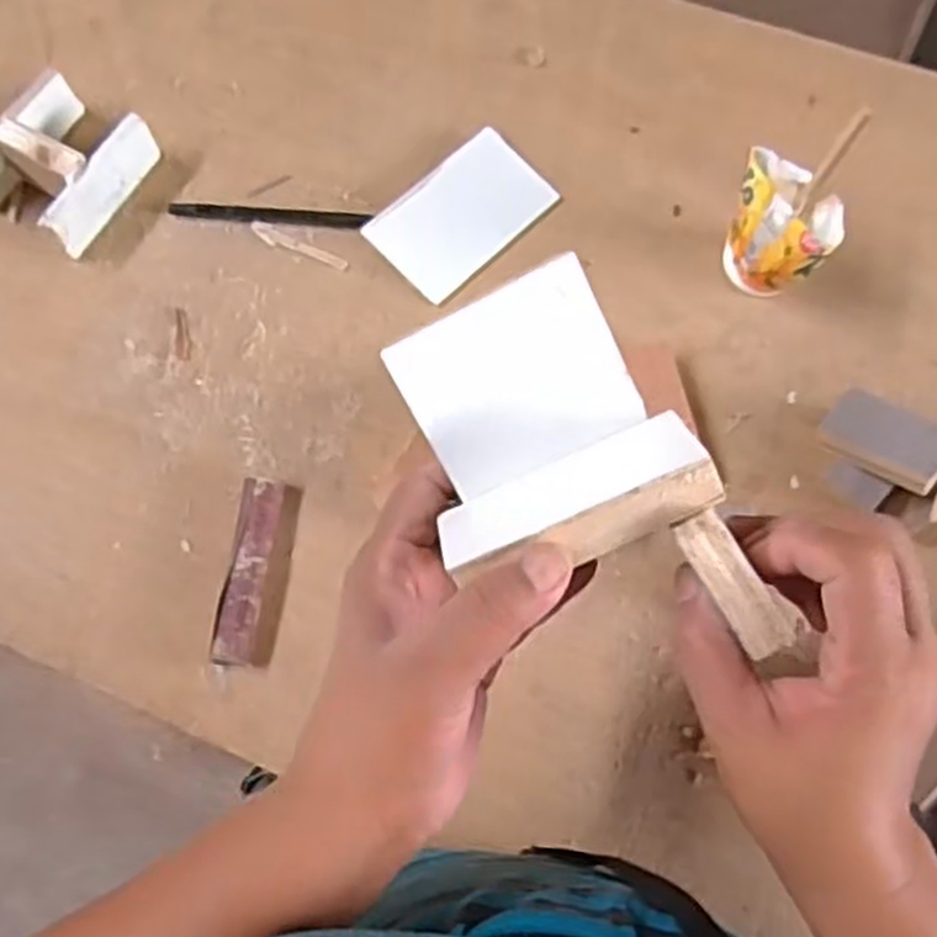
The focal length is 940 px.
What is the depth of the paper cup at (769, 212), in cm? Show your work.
Edges: (764, 147), (764, 296)
Actual size ≈ 8.2 cm
Size in the image = 296 - 147 = 149 px
Distance from the camera = focal length * actual size / size in the image = 940 * 8.2 / 149 = 51.7 cm
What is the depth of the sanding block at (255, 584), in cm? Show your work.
Edges: (278, 481), (236, 667)
Actual size ≈ 10.0 cm
Size in the image = sqrt((278 - 236)^2 + (667 - 481)^2) = 191 px
Distance from the camera = focal length * actual size / size in the image = 940 * 10.0 / 191 = 49.2 cm
